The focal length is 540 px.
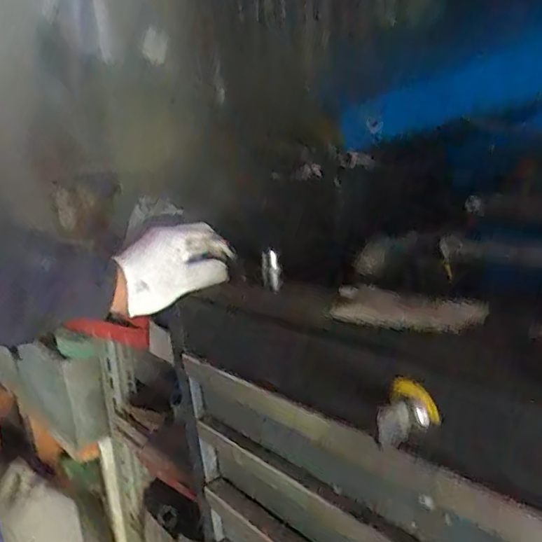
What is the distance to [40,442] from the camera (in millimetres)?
1713

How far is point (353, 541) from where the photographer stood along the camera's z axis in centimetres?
43.0

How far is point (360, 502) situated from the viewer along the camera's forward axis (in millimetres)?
422

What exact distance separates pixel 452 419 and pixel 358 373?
6.6 cm

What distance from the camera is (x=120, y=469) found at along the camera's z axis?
1.203 metres

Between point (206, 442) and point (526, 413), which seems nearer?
point (526, 413)

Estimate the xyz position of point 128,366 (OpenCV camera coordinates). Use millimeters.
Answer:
(-306, 205, 1163)

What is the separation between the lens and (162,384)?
1203 millimetres

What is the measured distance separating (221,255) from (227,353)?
117 millimetres

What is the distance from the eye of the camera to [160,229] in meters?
0.550

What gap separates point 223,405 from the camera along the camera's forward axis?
555 mm

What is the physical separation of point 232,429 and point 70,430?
2.528ft

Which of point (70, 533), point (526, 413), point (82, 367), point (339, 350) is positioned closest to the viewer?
point (526, 413)

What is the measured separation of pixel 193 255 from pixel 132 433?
0.681 meters

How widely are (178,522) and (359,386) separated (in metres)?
0.846

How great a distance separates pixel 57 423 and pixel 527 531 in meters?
1.125

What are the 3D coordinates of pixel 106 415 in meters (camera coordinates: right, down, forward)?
(-0.359, 0.316, 1.185)

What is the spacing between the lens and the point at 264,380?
471 mm

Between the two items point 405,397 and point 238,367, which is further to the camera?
point 238,367

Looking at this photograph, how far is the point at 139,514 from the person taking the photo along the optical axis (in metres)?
1.176

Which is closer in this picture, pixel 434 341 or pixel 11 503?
pixel 434 341

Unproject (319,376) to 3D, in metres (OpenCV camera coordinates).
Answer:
(0.036, 0.078, 0.402)

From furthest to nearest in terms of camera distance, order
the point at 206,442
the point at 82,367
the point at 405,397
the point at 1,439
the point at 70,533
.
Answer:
1. the point at 1,439
2. the point at 70,533
3. the point at 82,367
4. the point at 206,442
5. the point at 405,397
